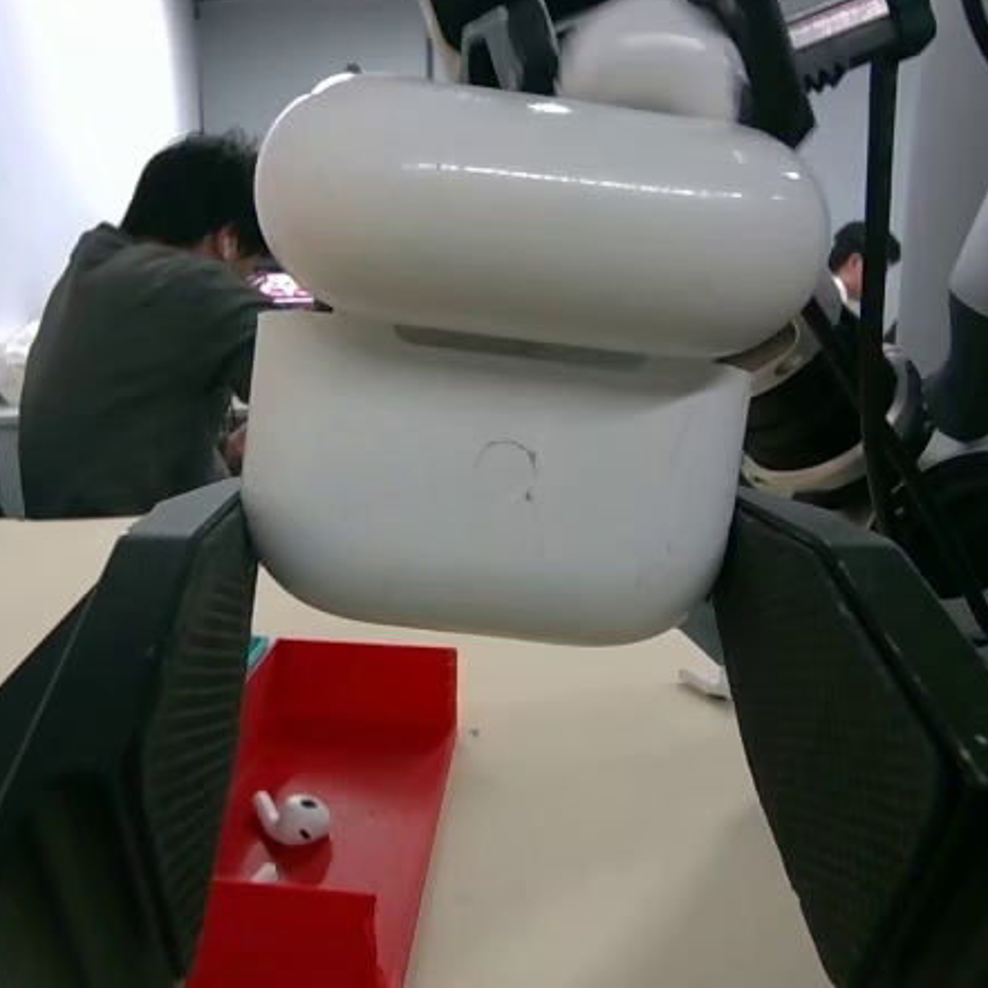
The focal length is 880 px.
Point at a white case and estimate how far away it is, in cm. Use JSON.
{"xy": [534, 368], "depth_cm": 8.7}
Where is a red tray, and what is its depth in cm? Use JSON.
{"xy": [350, 798], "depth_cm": 32.0}
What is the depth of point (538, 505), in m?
0.086
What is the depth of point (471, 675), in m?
0.433
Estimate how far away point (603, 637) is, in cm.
9.0
